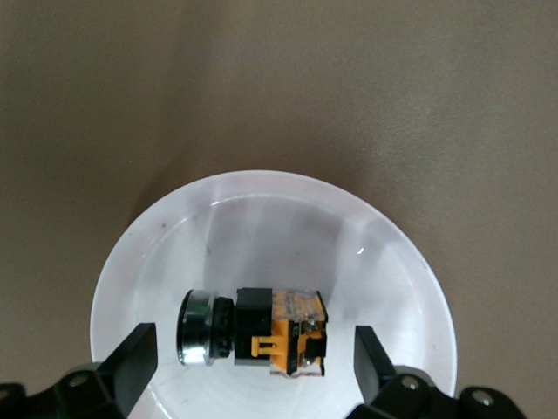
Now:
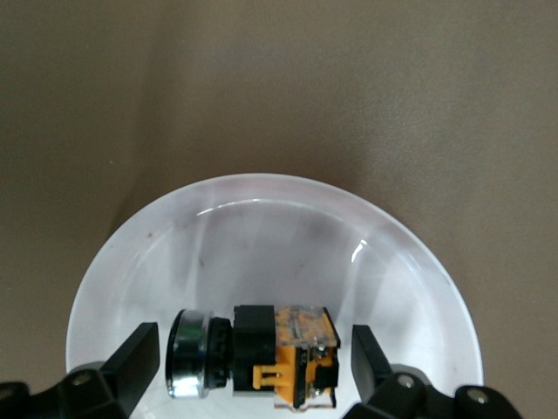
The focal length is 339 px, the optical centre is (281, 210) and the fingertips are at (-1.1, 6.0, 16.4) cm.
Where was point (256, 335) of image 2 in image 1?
[255, 311]
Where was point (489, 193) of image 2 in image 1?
[470, 191]
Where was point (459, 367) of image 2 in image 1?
[438, 345]
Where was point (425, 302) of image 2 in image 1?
[408, 288]
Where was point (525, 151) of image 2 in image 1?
[506, 153]
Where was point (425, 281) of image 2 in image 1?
[409, 270]
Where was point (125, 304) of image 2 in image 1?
[142, 286]
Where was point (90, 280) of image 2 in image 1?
[111, 265]
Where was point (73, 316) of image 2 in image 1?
[96, 297]
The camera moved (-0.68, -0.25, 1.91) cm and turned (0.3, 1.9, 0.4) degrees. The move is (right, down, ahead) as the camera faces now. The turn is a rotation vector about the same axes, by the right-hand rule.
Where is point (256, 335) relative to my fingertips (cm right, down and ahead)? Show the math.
Same point in image 1: (255, 311)
Lens distortion: small
Corrected for the turn = (255, 311) rotated by (-0.3, -1.9, -0.4) degrees = (244, 313)
Disparity in y = 313 − 335 = -22 px
Pixels from centre = 313 − 210 = 103 px
Depth = (focal length × move down − pixels from centre × move ahead) / disparity = (339 × (-0.25) − 103 × 1.91) / (-22) = (-84.75 − 196.73) / (-22) = -281.48 / (-22) = 12.8 cm
Right of the camera = (x − centre x) × depth / focal length = (256 − 281) × 12.8 / 339 = -0.9 cm
Down from the camera = (y − centre y) × depth / focal length = (335 − 210) × 12.8 / 339 = 4.7 cm
From the fingertips = (right, down, depth) − fingertips = (-0.9, 4.7, 12.8) − (-1.1, 6.0, 16.4) = (0.2, -1.3, -3.6) cm
Between the fingers? maybe
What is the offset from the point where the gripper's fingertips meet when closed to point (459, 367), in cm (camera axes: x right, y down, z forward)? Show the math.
Same point in image 1: (438, 345)
Lens distortion: small
Corrected for the turn = (438, 345) rotated by (-0.3, -1.9, -0.4) degrees = (426, 344)
Disparity in x = 426 − 459 = -33 px
Pixels from centre = 426 − 281 = 145 px
Depth = (focal length × move right − pixels from centre × move ahead) / disparity = (339 × (-0.68) − 145 × 1.91) / (-33) = (-230.52 − 276.95) / (-33) = -507.47 / (-33) = 15.4 cm
Right of the camera = (x − centre x) × depth / focal length = (459 − 281) × 15.4 / 339 = 8.1 cm
Down from the camera = (y − centre y) × depth / focal length = (367 − 210) × 15.4 / 339 = 7.1 cm
From the fingertips = (right, down, depth) − fingertips = (8.1, 7.1, 15.4) − (-1.1, 6.0, 16.4) = (9.2, 1.1, -1.0) cm
Between the fingers? no
